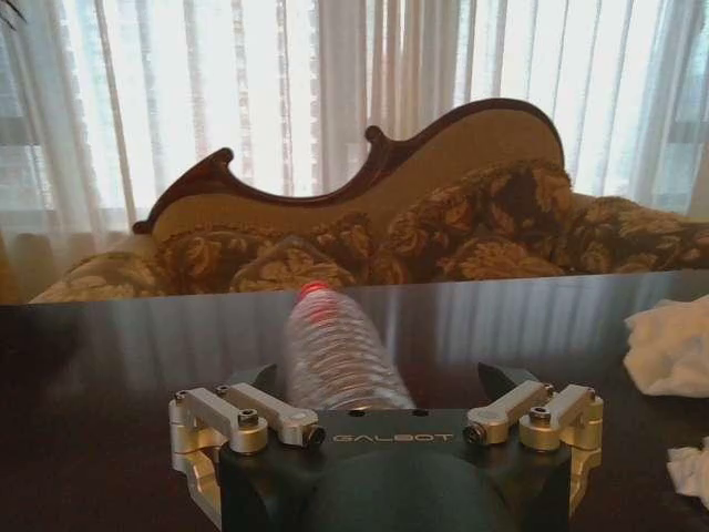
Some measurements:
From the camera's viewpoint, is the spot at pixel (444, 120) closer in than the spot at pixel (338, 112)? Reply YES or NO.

YES

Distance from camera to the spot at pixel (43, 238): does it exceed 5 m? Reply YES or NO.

NO

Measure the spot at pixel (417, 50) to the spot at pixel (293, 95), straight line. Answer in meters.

0.63

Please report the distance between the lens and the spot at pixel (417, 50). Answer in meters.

2.07

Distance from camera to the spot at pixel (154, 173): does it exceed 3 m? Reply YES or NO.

NO

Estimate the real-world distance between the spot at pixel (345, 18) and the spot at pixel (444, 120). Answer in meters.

0.79

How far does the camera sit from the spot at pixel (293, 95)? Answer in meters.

2.03

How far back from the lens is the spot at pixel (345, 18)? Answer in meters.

1.97

